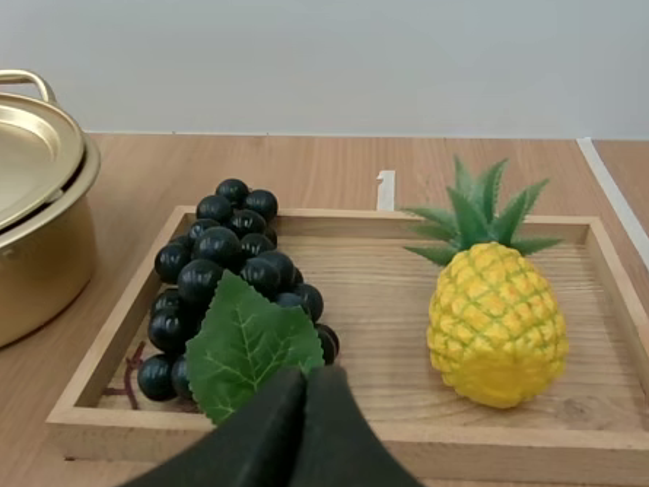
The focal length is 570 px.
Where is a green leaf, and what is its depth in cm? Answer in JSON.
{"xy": [248, 341], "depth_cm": 22.3}
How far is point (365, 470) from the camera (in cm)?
7.2
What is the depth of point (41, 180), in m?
0.29
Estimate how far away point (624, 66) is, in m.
0.44
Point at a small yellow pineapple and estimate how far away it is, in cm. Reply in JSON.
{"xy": [496, 320], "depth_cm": 21.6}
